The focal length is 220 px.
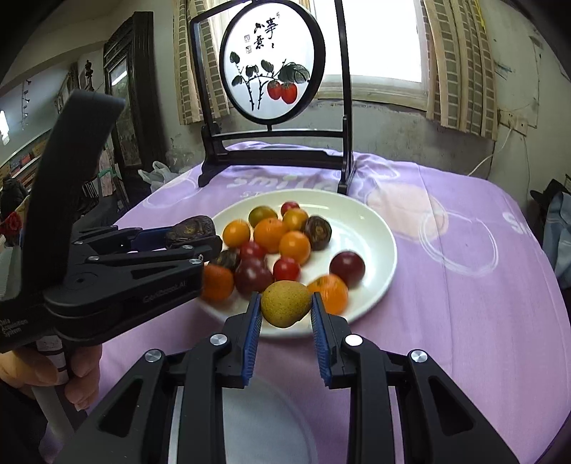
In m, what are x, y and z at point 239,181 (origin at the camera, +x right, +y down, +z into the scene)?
(-0.106, -0.139, 0.474)

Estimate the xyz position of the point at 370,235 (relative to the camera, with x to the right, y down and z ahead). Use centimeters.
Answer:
(11.1, -1.0, 27.6)

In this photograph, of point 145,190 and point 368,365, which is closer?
point 368,365

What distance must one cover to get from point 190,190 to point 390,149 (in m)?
0.885

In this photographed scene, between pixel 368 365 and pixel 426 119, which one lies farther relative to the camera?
pixel 426 119

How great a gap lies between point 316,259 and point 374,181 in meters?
0.247

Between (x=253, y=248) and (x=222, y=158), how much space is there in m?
0.376

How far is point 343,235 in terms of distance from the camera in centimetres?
29.4

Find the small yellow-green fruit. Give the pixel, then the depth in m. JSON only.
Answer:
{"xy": [286, 303], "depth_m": 0.106}

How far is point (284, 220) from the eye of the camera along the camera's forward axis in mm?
294

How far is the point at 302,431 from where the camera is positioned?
0.127 m

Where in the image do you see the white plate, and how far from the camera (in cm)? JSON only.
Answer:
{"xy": [378, 236], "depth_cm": 26.4}

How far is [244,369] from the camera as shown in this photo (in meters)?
0.065

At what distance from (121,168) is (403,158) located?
2019 millimetres

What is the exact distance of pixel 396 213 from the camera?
1.066ft

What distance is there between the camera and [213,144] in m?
0.500

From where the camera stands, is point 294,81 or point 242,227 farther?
point 294,81

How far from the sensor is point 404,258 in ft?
0.844

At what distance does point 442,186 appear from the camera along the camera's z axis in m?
0.366
